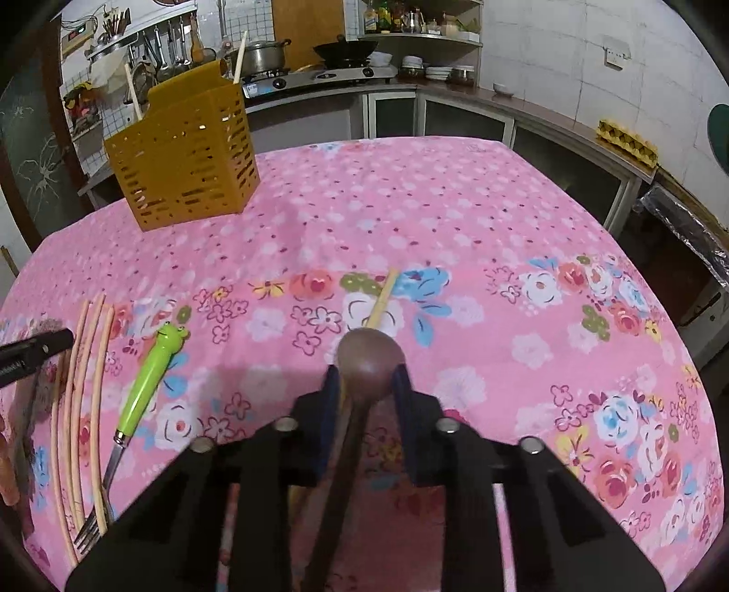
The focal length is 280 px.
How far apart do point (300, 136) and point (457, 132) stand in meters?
0.69

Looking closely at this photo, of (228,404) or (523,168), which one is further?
(523,168)

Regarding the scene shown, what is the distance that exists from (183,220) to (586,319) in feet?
1.25

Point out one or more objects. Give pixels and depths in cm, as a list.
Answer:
- yellow slotted utensil holder (187, 160): 20.4 cm
- brown wooden spoon (370, 360): 12.6 cm
- green frog-handled fork (148, 383): 12.5 cm

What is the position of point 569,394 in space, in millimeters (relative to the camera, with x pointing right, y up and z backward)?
(114, -53, -119)

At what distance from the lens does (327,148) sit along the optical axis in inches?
13.98

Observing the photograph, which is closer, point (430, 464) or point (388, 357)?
point (430, 464)

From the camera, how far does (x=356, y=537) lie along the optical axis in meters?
0.09

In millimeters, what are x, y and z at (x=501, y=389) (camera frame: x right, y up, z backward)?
(70, -46, -127)

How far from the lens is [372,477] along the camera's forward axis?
10.3cm

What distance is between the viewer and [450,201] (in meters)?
0.25

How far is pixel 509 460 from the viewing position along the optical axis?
0.213 ft

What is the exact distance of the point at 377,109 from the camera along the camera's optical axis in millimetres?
1056

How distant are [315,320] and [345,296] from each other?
2.4 cm

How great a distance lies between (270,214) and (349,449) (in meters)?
0.21

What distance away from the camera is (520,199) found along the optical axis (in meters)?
0.25

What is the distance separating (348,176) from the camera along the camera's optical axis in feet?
0.94

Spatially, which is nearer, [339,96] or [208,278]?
[208,278]
